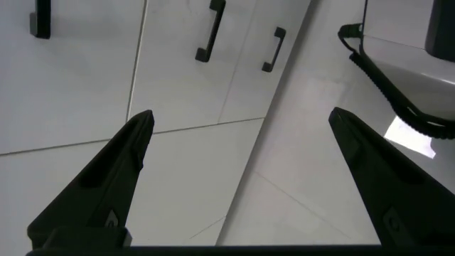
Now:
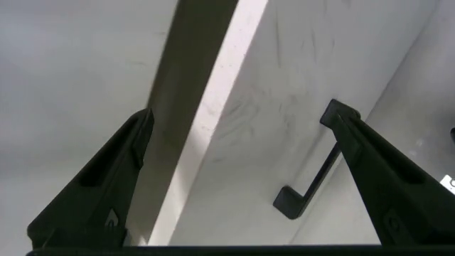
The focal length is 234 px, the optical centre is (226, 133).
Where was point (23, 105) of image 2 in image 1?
out of view
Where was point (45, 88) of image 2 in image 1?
out of view
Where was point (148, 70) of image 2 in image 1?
out of view
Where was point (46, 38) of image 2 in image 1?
out of view
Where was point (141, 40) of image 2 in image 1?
out of view
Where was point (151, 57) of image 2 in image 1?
out of view
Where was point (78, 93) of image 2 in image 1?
out of view
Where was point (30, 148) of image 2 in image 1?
[103, 15]
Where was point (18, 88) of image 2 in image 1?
out of view
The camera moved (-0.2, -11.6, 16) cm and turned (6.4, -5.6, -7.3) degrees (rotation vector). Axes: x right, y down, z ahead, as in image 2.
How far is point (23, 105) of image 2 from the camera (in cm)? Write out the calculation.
Match in image 1: out of view, so can't triangulate
Estimated depth ≈ 9.4 cm
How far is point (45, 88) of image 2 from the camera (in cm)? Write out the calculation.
Match in image 1: out of view, so can't triangulate
Estimated depth ≈ 9.5 cm
